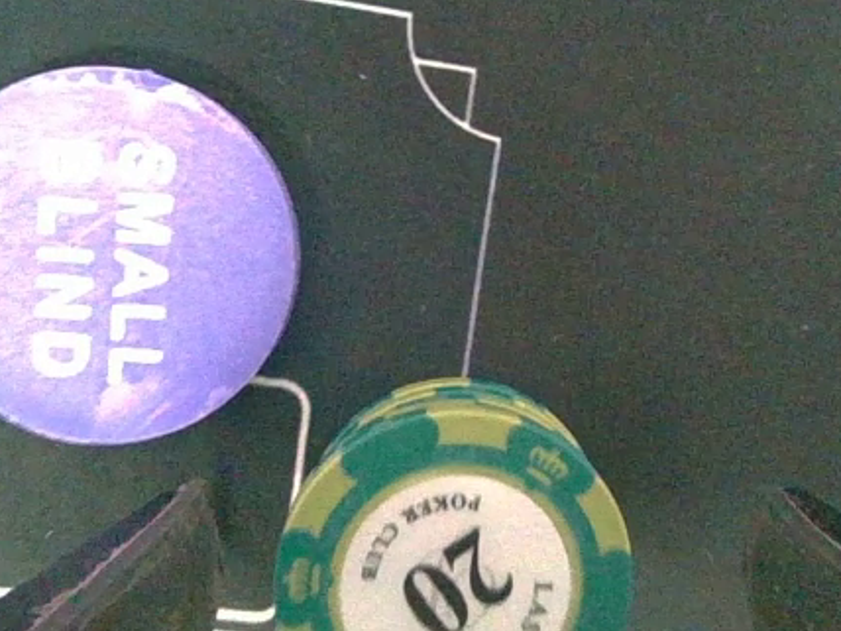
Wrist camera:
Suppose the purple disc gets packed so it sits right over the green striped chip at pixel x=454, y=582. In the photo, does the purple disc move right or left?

Right

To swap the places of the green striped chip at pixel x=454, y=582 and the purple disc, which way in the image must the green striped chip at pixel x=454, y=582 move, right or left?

Left

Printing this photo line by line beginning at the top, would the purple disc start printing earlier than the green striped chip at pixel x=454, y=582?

Yes

